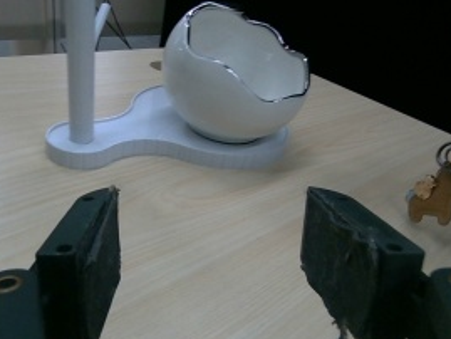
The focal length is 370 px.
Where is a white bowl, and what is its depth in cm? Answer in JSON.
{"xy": [223, 91], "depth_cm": 28.4}
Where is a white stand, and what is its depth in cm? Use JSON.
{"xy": [150, 131], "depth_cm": 33.4}
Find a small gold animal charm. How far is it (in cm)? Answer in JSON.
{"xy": [448, 188], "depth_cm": 27.0}
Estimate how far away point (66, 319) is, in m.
0.070
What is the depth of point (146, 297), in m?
0.204
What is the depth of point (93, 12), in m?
0.249
